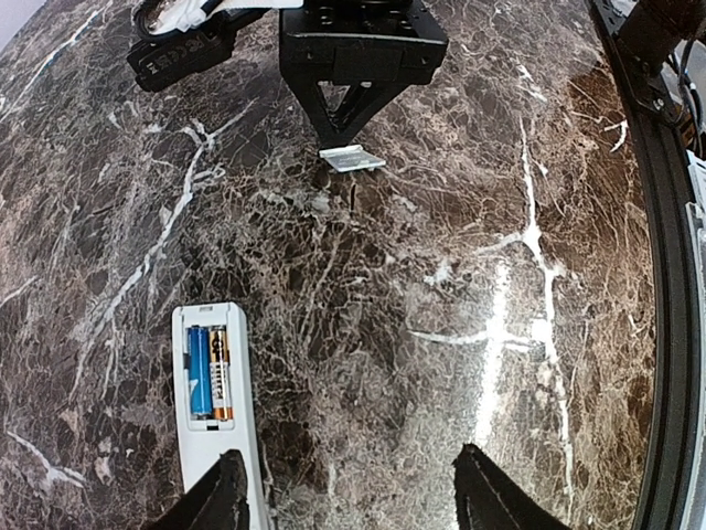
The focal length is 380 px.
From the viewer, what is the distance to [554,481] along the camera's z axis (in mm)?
170

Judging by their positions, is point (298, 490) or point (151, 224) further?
point (151, 224)

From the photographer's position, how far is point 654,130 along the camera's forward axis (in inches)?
10.32

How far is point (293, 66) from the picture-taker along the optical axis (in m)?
0.153

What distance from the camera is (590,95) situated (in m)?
0.268

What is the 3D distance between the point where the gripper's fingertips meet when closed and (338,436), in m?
0.091

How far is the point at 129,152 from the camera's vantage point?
228 mm

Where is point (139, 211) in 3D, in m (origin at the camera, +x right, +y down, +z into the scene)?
(-0.129, -0.035, 0.214)

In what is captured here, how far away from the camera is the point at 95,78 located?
25.4 centimetres

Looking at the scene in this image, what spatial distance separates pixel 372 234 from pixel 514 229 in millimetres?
90

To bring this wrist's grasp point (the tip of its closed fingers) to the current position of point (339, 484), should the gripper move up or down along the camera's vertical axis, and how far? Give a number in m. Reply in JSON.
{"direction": "down", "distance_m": 0.055}

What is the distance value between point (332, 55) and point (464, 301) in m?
0.143

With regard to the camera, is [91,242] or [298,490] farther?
[91,242]

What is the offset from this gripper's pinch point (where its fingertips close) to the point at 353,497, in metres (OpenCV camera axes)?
(0.003, 0.063, 0.075)

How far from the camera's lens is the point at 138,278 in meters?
0.200

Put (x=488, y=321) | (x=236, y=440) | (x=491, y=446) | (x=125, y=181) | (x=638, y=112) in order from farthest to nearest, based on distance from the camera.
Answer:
(x=638, y=112) > (x=125, y=181) > (x=488, y=321) > (x=491, y=446) > (x=236, y=440)

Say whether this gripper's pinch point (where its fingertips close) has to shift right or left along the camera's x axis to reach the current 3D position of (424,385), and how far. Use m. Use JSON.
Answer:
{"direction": "right", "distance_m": 0.039}

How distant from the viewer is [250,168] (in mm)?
225

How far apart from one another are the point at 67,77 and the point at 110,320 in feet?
0.813

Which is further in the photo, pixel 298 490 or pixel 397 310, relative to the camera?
pixel 397 310

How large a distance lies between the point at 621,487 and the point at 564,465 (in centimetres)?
5.5

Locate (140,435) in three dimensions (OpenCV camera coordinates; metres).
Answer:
(-0.110, 0.092, 0.171)

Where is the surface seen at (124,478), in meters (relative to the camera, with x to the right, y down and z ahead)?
(-0.121, 0.117, 0.162)

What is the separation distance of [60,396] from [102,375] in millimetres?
36

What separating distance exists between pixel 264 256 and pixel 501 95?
216mm

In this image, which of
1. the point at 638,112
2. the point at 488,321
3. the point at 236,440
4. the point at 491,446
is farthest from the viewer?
the point at 638,112

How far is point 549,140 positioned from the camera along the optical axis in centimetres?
24.5
